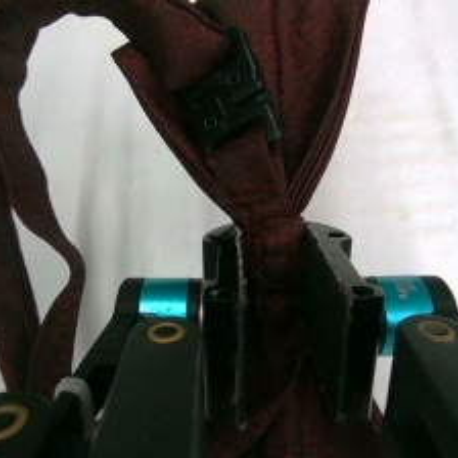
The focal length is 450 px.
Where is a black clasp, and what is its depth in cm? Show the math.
Position in the image: (227, 99)
Opposite edges: (187, 104), (261, 82)
Apparent size = √((261 − 187)² + (104 − 82)²) = 77 px
True size ≈ 1.7 cm
Depth = focal length × true size ÷ apparent size = 450 × 1.7 ÷ 77 = 9.9 cm
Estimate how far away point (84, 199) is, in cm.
17.3
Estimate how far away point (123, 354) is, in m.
0.063
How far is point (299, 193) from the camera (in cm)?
10.9
